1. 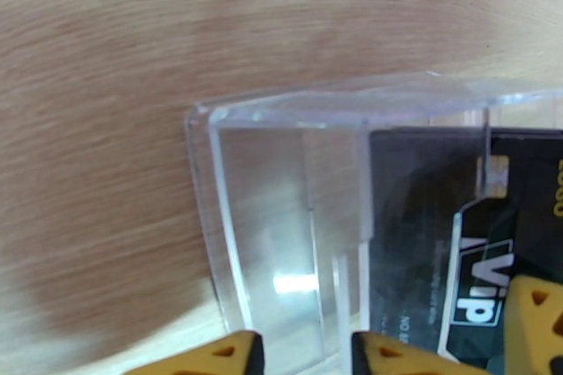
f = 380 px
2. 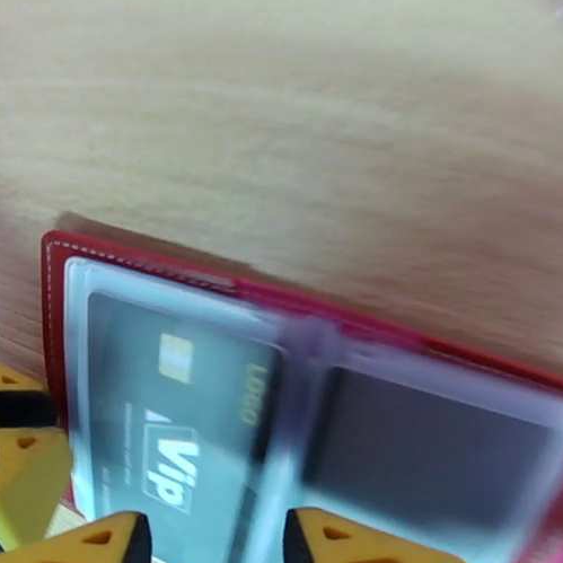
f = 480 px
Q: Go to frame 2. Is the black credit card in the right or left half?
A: left
